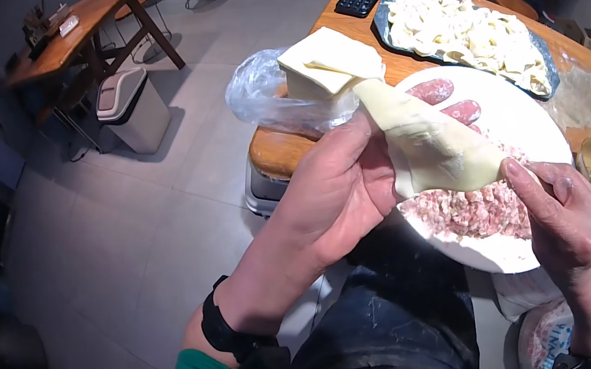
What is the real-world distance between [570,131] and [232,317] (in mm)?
648

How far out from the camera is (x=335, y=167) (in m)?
0.157

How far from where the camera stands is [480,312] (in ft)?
2.871

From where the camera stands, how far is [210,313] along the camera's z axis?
0.782 feet

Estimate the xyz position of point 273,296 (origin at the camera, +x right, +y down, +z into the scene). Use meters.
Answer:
(-0.019, 0.082, 0.206)

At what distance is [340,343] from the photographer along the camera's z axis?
36.7 centimetres

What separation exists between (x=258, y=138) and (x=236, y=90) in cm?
11.4

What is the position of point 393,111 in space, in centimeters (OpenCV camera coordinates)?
(5.1, -4.0, 14.5)

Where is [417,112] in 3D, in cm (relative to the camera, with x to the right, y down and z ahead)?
(6.3, -4.0, 14.2)

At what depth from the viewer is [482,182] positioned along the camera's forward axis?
0.482 feet

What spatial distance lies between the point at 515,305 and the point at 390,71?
0.954m

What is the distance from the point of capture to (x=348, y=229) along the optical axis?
18.5cm

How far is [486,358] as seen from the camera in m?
0.806

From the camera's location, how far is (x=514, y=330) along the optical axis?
77.8 cm

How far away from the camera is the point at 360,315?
1.413 ft
